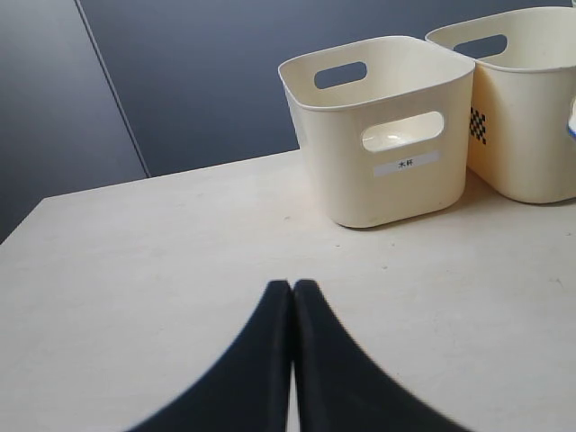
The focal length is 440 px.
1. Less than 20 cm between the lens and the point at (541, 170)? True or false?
false
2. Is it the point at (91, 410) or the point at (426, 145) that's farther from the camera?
point at (426, 145)
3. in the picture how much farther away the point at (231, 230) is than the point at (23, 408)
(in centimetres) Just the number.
18.1
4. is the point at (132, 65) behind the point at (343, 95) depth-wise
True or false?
true
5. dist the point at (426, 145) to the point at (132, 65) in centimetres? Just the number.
76.3
